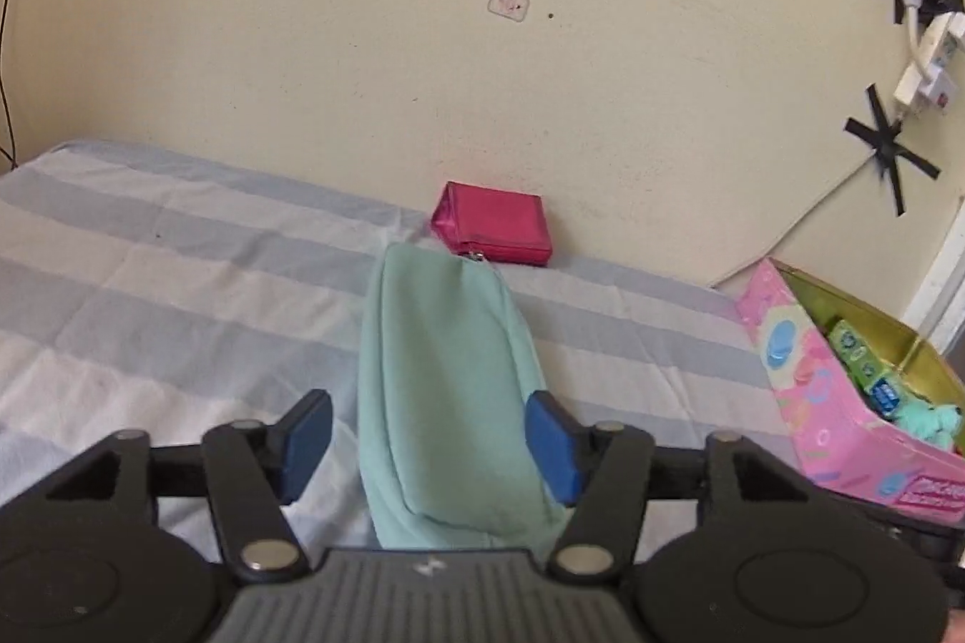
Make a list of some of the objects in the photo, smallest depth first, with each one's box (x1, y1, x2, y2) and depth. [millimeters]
1. light green folded cloth: [358, 245, 568, 556], 289 mm
2. green small box: [828, 319, 906, 420], 358 mm
3. pink wallet: [431, 182, 552, 266], 459 mm

